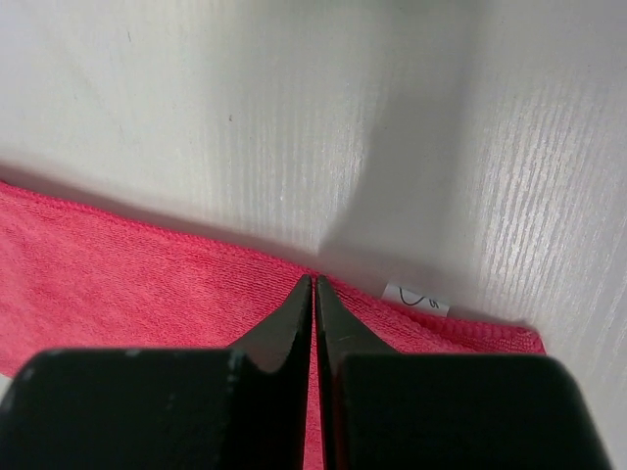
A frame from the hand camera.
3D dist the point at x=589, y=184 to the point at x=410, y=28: 72 mm
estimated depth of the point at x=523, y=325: 138 mm
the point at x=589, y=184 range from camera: 115 mm
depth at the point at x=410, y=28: 116 mm
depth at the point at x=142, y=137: 164 mm
